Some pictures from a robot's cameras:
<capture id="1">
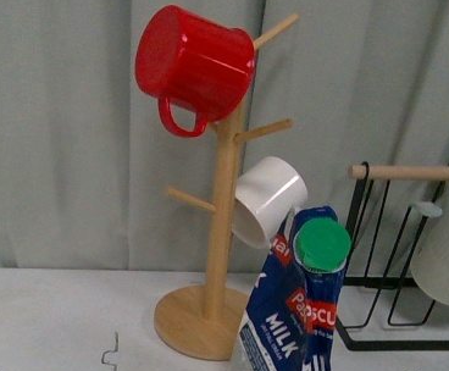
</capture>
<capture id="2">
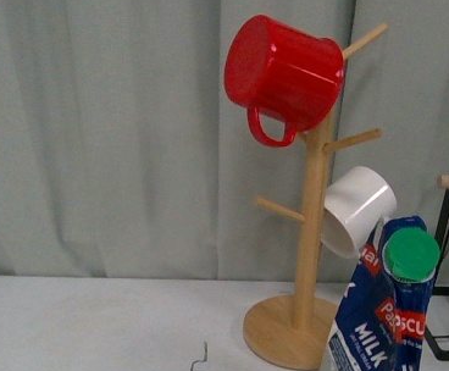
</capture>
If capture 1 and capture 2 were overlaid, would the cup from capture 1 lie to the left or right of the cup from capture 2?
left

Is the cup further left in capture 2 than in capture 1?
no

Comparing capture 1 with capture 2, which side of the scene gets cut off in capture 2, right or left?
right

